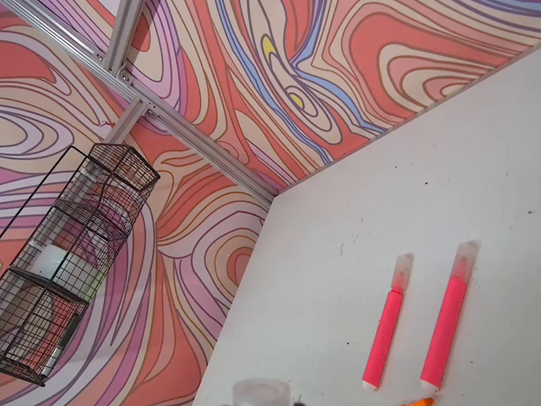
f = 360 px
Q: How much more distant from the viewpoint is the spot at column 508, row 127 than the spot at column 539, row 287?
A: 0.119 meters
Q: how far apart the spot at column 292, row 10 and the spot at column 539, row 287
A: 0.475 meters
Q: What's the depth of the spot at column 292, row 10 in this frame?
A: 0.563 meters
Q: Judging from the image, how far is the spot at column 35, row 67 from the spot at column 104, row 404?
A: 0.632 meters
